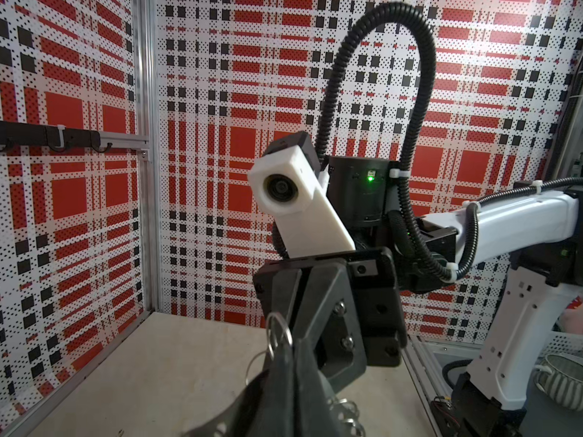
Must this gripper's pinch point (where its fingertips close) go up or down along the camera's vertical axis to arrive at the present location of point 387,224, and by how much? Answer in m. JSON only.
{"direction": "up", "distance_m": 0.045}

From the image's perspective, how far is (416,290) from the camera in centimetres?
23.6

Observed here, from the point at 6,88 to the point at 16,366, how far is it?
1.439 ft

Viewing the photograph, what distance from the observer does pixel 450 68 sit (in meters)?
0.57

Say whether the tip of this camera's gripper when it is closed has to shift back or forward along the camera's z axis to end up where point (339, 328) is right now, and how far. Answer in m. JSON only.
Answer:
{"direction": "forward", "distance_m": 0.047}

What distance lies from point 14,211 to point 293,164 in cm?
51.8

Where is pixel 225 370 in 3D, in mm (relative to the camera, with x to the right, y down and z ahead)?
(-149, 319, 558)

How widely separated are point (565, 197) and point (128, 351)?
0.83m

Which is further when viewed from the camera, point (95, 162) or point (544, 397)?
point (544, 397)

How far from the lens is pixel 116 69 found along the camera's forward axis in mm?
546

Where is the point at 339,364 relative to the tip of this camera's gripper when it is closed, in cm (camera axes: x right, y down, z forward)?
(2.8, 2.8, 4.6)

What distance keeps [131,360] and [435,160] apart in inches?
33.32

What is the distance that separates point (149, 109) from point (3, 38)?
0.28m

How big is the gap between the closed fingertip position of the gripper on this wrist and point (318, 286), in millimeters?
48

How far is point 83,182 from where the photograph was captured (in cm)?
50.6

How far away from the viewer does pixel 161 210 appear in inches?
28.01

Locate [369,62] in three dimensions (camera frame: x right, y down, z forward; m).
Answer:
(0.186, -0.347, 0.578)

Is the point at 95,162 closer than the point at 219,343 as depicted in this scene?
Yes

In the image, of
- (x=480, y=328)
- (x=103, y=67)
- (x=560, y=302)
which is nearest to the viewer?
(x=560, y=302)

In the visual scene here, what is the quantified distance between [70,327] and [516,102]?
111.2 cm

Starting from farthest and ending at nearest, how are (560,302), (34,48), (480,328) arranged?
(480,328) > (34,48) > (560,302)

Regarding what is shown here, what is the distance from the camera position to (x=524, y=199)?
290mm

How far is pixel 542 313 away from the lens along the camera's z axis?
33.3cm

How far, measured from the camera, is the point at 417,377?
0.59 metres

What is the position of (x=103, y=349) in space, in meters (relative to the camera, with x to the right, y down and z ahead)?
(-0.451, 0.294, 0.596)

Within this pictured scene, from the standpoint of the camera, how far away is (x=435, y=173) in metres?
0.62

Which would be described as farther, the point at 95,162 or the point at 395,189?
the point at 95,162
